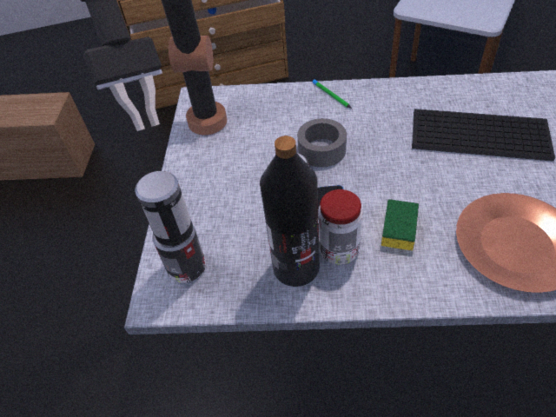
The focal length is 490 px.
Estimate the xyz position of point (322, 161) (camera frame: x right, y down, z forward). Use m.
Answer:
(0.098, -0.103, 1.069)

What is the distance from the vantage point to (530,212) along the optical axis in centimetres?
94.6

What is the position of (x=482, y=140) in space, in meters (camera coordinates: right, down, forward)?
(0.455, -0.152, 1.075)

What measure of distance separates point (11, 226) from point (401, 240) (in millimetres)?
1726

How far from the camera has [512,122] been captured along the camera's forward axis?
110.8 centimetres

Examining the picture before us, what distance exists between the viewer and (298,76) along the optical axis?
8.352ft

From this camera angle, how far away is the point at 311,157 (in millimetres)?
1070

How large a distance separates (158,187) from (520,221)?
68.4cm

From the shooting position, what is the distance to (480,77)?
1.247m

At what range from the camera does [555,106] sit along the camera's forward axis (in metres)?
1.155

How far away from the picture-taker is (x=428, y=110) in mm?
1158

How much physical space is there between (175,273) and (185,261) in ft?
0.137

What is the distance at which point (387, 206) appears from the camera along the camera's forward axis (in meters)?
0.952

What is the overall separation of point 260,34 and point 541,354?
5.787 ft

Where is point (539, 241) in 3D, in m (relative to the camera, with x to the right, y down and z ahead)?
(0.492, 0.061, 0.908)

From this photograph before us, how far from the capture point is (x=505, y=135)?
1.080 meters

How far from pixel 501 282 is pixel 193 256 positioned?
1.777 feet

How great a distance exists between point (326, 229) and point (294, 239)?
8.7 centimetres
